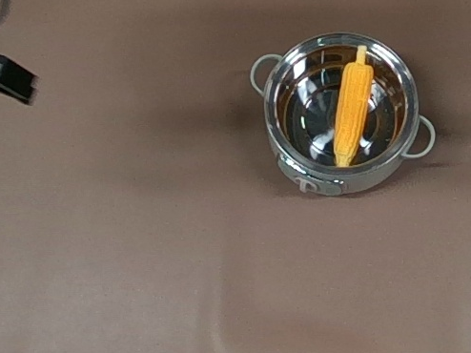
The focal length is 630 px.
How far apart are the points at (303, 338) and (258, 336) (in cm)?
7.0
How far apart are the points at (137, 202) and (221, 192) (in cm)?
14.2
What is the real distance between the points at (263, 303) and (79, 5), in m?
0.649
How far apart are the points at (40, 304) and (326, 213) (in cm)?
48.2
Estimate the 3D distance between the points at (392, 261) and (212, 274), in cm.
29.2
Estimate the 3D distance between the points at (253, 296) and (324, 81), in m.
0.374
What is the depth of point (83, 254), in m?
1.033
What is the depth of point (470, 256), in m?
1.019
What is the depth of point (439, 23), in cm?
116.8
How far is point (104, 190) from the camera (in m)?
1.070
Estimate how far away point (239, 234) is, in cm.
104.2
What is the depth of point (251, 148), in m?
1.082
